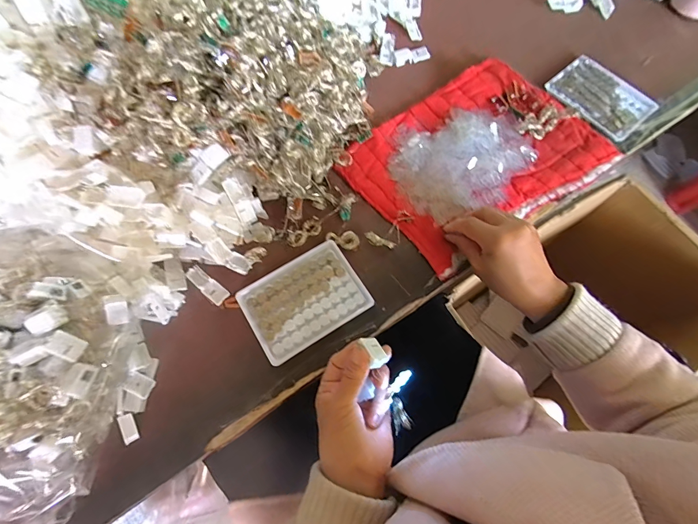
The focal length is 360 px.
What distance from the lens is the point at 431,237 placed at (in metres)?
0.44

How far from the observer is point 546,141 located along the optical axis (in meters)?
0.49

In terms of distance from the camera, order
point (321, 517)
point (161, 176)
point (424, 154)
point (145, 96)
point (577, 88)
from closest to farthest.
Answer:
1. point (321, 517)
2. point (145, 96)
3. point (161, 176)
4. point (424, 154)
5. point (577, 88)

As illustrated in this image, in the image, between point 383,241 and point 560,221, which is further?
point 560,221

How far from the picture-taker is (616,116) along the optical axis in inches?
19.86

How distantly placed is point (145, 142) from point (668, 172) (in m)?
1.76

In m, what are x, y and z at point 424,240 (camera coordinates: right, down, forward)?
(0.091, -0.026, 0.441)

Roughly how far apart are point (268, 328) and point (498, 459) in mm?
249

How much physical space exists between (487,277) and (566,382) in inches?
5.55

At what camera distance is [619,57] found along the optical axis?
1.921 ft

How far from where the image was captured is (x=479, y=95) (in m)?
0.51

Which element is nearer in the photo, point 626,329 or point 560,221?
point 626,329

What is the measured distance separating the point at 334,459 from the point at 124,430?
0.21 metres

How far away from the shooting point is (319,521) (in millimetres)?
294

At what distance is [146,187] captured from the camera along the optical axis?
366 millimetres

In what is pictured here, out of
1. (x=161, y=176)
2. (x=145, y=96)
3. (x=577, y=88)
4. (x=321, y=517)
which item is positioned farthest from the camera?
(x=577, y=88)

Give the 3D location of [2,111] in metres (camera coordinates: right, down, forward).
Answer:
(-0.330, -0.143, 0.345)

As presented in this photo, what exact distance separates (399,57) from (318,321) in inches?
16.23

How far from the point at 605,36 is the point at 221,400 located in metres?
0.78

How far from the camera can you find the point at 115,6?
36.0cm

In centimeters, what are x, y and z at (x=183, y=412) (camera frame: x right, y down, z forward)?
(-17.3, 15.8, 38.0)

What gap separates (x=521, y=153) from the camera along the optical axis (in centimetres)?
48.0

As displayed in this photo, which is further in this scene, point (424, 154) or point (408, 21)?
point (408, 21)
